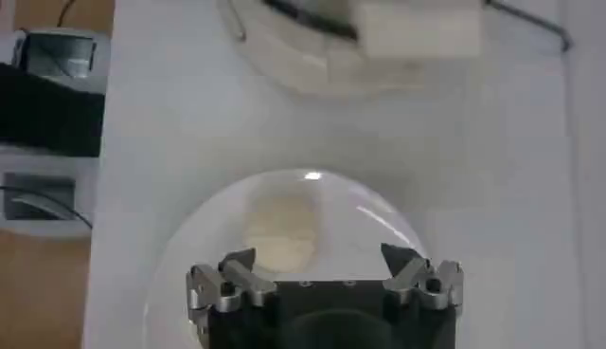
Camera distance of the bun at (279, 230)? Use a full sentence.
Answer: The depth at the bun at (279, 230) is 0.352 metres.
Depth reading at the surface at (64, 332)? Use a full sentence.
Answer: The picture puts the surface at (64, 332) at a depth of 1.040 metres.
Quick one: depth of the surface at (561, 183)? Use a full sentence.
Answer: The camera is separated from the surface at (561, 183) by 0.405 metres.
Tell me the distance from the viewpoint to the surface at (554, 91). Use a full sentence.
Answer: Seen from the camera, the surface at (554, 91) lies at a depth of 0.415 metres.
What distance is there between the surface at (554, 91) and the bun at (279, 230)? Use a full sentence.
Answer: The distance separating the surface at (554, 91) and the bun at (279, 230) is roughly 0.407 metres.
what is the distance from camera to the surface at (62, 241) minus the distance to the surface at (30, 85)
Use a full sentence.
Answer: Along the viewing axis, the surface at (62, 241) lies beyond the surface at (30, 85) by 0.382 metres.
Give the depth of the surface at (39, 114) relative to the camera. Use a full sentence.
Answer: The depth at the surface at (39, 114) is 0.702 metres.
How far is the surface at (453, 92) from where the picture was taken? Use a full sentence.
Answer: Looking through the camera, the surface at (453, 92) is about 0.406 metres away.
